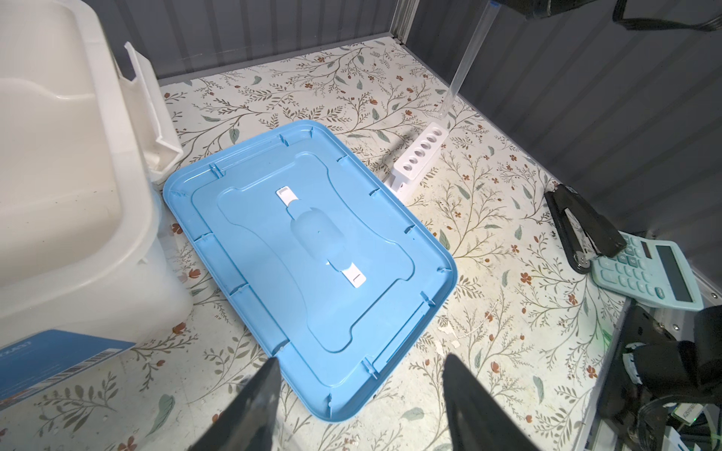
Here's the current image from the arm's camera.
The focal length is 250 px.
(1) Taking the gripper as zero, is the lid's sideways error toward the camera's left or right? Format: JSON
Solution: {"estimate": "left"}
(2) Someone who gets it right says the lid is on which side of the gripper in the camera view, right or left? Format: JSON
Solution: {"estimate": "left"}
